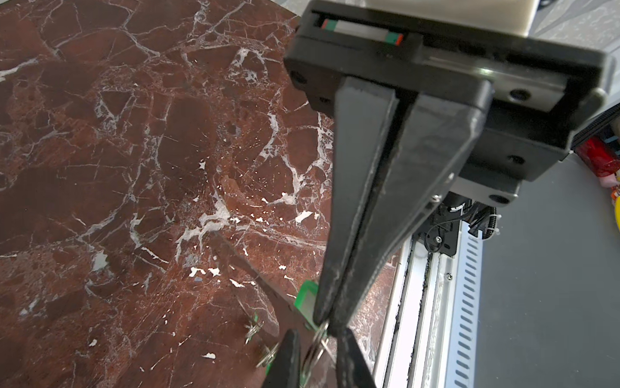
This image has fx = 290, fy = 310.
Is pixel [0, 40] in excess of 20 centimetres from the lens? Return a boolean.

True

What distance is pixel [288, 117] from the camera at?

Around 48.8 centimetres

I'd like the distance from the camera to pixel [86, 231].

Around 34.6 centimetres

